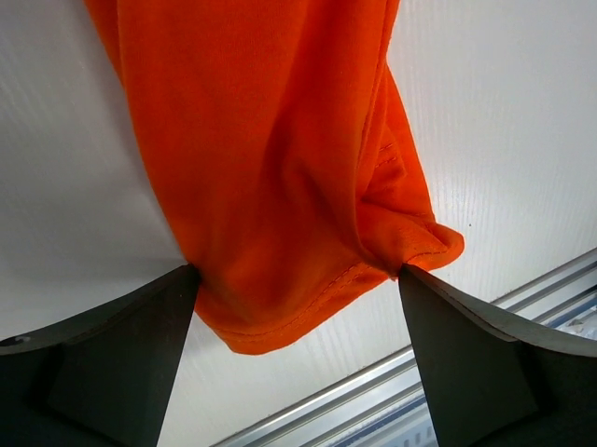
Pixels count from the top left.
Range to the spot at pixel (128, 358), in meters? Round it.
The estimated depth of the spot at pixel (128, 358) from the camera is 0.09 m.
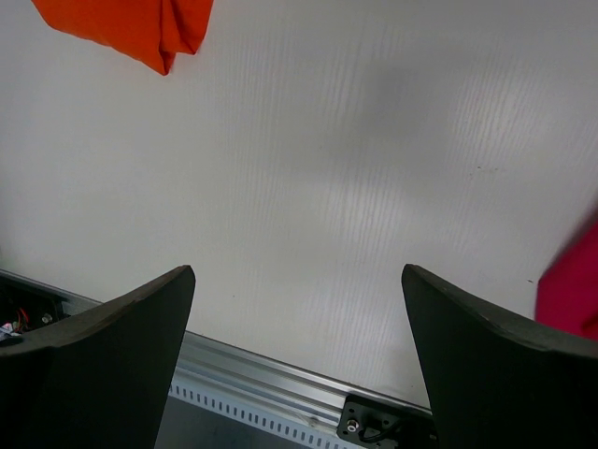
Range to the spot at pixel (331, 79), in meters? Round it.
The estimated depth of the spot at pixel (331, 79) from the camera is 0.29 m.
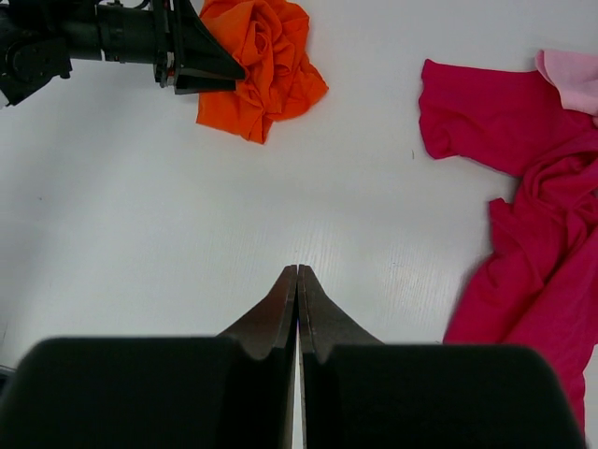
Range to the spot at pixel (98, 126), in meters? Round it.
The estimated depth of the spot at pixel (98, 126) from the camera is 0.56 m.
